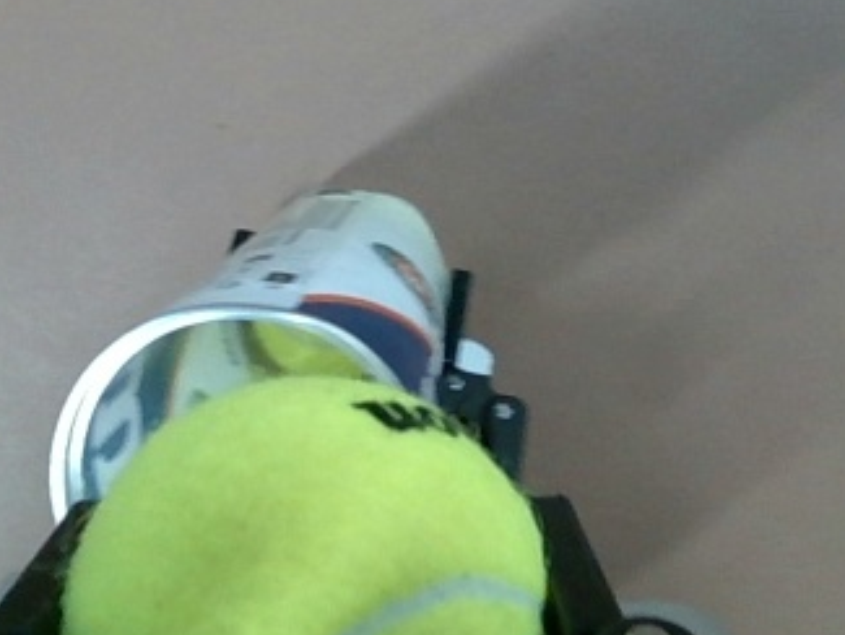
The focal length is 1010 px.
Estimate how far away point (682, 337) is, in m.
0.394
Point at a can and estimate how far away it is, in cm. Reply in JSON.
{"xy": [339, 290], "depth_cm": 23.2}
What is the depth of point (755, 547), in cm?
40.1
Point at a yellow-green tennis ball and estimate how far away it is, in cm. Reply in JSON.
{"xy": [305, 589], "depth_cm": 11.6}
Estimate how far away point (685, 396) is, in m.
0.396
